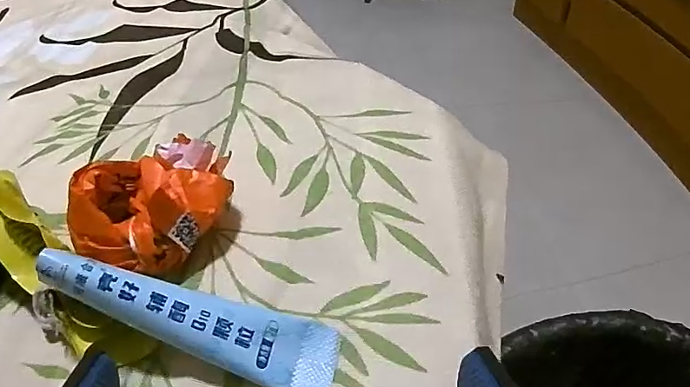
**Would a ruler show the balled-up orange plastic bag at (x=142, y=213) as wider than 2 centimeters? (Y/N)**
Y

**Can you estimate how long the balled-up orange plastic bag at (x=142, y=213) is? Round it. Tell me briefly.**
It measures roughly 6 centimeters.

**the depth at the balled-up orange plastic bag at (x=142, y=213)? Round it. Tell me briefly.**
Approximately 16 centimeters.

